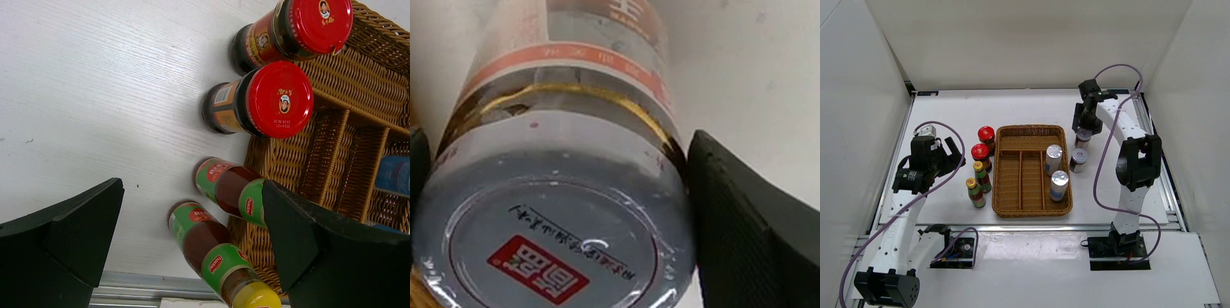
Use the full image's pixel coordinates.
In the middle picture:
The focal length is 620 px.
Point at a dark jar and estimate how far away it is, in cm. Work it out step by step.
Location: (565, 101)
Opposite edges: (432, 172), (679, 146)
Span in pixels = √((679 − 432)² + (172 − 146)²) = 248 px
Real span ≈ 5.3 cm
Distance = focal length × real span ÷ span in pixels = 620 × 5.3 ÷ 248 = 13.2 cm
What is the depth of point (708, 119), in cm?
26.5
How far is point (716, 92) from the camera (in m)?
0.260
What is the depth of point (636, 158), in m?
0.122
